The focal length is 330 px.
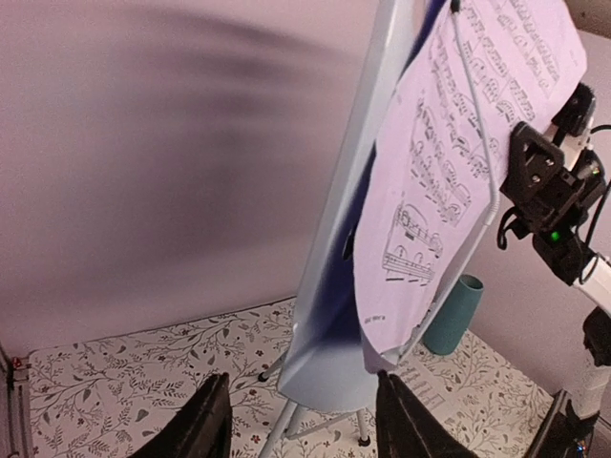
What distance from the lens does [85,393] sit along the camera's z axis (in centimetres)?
46.3

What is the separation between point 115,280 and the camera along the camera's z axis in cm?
56.0

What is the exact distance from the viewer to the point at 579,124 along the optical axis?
0.221 meters

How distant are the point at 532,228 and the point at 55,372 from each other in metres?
0.830

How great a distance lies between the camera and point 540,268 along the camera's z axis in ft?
2.397

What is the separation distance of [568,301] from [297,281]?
772 mm

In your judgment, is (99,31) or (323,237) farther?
(99,31)

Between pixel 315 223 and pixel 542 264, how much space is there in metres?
0.646

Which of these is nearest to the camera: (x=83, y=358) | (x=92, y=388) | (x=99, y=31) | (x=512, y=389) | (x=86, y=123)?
(x=99, y=31)

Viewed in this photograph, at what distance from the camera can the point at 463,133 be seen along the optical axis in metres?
0.179

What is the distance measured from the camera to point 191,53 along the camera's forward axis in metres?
0.460

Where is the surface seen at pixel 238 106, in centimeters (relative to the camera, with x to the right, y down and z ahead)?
(-11.6, -21.4, 55.6)

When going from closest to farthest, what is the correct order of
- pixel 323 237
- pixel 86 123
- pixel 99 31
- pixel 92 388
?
pixel 323 237 → pixel 99 31 → pixel 86 123 → pixel 92 388

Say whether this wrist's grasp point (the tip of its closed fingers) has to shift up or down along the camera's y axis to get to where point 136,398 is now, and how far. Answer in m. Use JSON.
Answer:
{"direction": "down", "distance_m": 0.273}

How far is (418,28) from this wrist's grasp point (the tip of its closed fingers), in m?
0.128

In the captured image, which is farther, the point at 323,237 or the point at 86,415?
the point at 86,415

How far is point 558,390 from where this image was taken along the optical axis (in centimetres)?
67.3

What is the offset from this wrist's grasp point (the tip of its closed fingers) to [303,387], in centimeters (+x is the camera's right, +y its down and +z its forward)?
(0.0, 1.3, 2.5)

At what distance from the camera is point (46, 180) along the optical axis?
1.334 feet

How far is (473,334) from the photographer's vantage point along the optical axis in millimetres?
854

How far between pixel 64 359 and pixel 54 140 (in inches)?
17.18

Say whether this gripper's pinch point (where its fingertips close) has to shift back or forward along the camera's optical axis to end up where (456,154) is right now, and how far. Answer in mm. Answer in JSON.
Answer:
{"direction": "forward", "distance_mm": 87}

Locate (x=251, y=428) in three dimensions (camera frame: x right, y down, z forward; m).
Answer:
(-0.092, 0.369, 0.505)

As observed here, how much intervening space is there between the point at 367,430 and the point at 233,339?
35.3cm

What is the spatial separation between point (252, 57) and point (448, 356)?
0.838 meters

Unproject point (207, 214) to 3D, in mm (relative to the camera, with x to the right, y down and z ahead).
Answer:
(-187, -21, 624)

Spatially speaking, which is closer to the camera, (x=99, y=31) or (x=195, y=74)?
(x=99, y=31)
